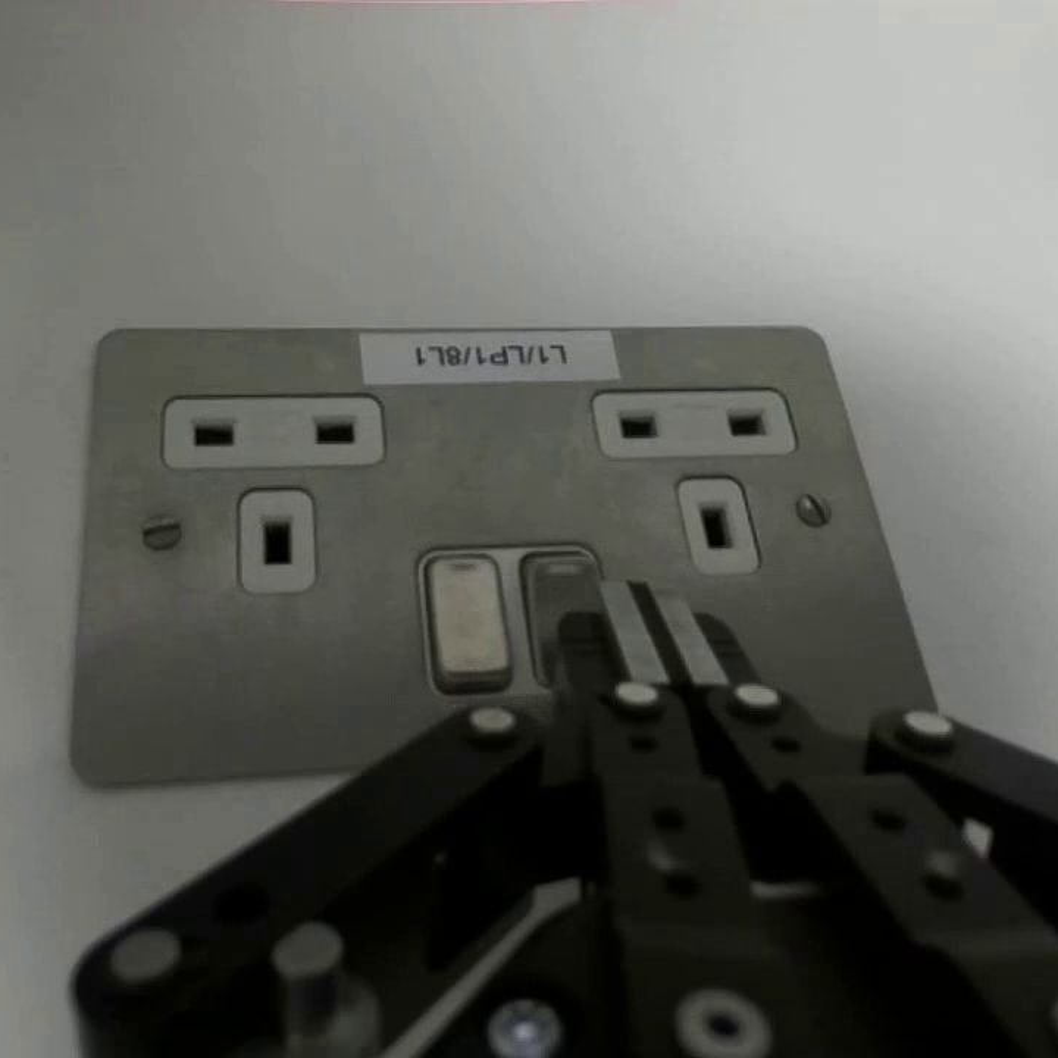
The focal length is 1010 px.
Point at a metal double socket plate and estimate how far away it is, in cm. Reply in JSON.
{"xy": [485, 485], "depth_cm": 18.7}
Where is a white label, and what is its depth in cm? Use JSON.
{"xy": [490, 357], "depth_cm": 20.0}
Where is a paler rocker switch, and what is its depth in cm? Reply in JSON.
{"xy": [469, 617], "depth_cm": 17.5}
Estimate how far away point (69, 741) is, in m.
0.16
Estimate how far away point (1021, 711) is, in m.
0.18
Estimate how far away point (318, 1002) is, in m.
0.09
